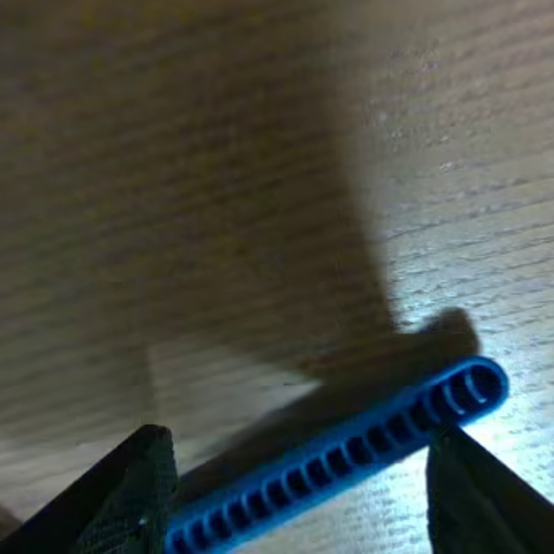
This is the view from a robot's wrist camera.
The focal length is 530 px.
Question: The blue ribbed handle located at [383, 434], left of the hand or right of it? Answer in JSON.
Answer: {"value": "right"}

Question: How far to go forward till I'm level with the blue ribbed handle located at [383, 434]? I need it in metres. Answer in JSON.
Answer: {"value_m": 0.006}

